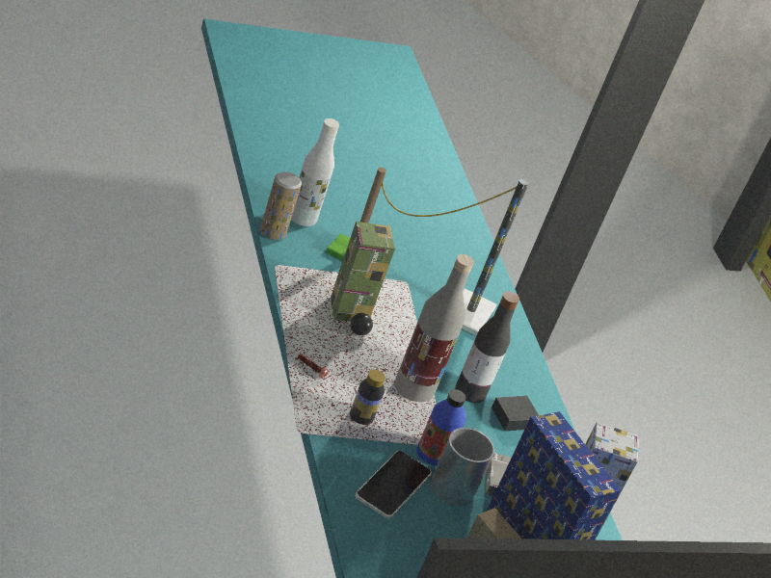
Tell me how far it is between the can at pixel x=280, y=205 and the spot at x=603, y=415. Roughly is fine. Answer: About 6 feet
So how far away from us is the bolt at pixel x=313, y=365 in this picture? Roughly is fine. Answer: About 9 feet
Along the viewing direction, how far away is the can at pixel x=280, y=205? Roughly is fine. Answer: About 10 feet
Estimate the distance from the camera to the spot at x=250, y=275. Roughly is fine. Answer: About 14 feet
Give me the range from the camera to the bottle at pixel x=315, y=176. Roughly is fine. Answer: About 10 feet
Say whether the spot at x=500, y=52 sits closer to the lens than the spot at x=375, y=413 does. Answer: No
I need the actual distance from the spot at x=250, y=275 to the bolt at pixel x=313, y=365, not the on-screen one. Roughly is fine. Answer: About 5 feet
How far is the spot at x=495, y=279 from where the picture was taken? Roughly is fine. Answer: About 10 feet
